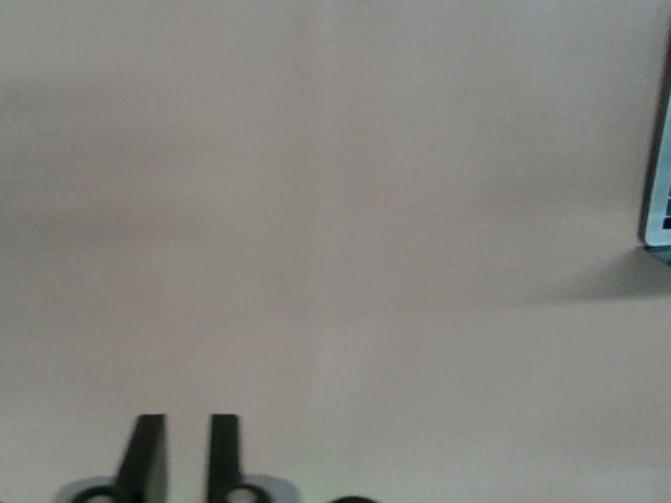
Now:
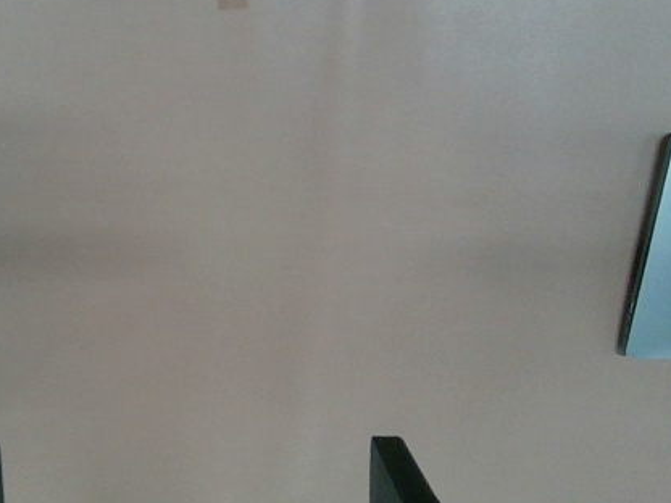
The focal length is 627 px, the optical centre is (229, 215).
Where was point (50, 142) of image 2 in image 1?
[28, 75]
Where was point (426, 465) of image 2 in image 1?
[444, 369]
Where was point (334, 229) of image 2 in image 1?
[325, 137]
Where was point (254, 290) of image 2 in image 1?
[249, 207]
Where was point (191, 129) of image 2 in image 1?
[166, 47]
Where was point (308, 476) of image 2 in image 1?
[325, 387]
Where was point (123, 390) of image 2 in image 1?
[133, 316]
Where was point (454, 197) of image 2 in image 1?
[448, 92]
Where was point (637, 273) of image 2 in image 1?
[656, 155]
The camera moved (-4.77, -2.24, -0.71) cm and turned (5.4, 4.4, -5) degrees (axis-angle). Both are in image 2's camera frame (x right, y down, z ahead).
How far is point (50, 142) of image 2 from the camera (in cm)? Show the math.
Same point in image 1: (28, 75)
Lens distortion: small
Without the rotation = (28, 75) rotated by (-5.4, -4.4, 5) degrees = (-12, 114)
Parallax in x = -12 - 50 = -62 px
Pixels from centre = -12 - 229 = -241 px
Depth = (focal length * move right - pixels from centre * move ahead) / parallax = (627 * (-4.77) - (-241) * (-0.71)) / (-62) = (-2990.79 - 171.11) / (-62) = -3161.9 / (-62) = 51.0 cm
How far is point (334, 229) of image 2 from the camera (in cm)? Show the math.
Same point in image 1: (325, 137)
Lens distortion: small
Without the rotation = (325, 137) rotated by (-5.4, -4.4, 5) degrees = (280, 203)
Parallax in x = 280 - 334 = -54 px
Pixels from centre = 280 - 229 = 51 px
Depth = (focal length * move right - pixels from centre * move ahead) / parallax = (627 * (-4.77) - 51 * (-0.71)) / (-54) = (-2990.79 - (-36.21)) / (-54) = -2954.58 / (-54) = 54.7 cm
